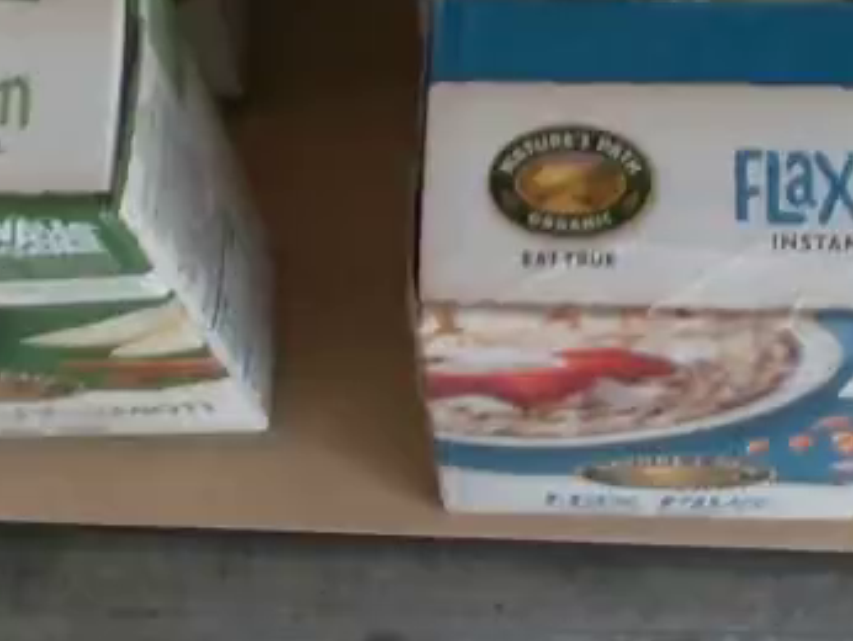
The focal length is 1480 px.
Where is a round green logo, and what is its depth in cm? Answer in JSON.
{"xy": [568, 178], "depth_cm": 26.7}
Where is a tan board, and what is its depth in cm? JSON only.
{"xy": [326, 126], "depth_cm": 48.2}
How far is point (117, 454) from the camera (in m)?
0.46
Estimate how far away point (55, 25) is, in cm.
27.7
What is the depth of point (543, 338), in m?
0.27
